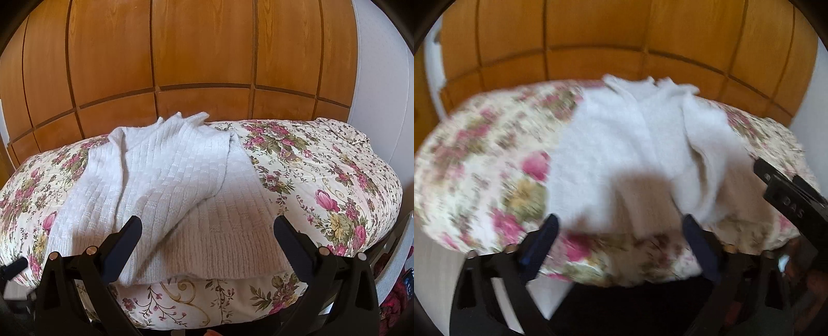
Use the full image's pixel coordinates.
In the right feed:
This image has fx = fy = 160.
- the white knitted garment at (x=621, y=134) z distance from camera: 10.5 in
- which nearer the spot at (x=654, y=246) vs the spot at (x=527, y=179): the spot at (x=654, y=246)
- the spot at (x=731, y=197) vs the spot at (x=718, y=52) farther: the spot at (x=718, y=52)
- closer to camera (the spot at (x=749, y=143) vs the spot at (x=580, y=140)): the spot at (x=580, y=140)
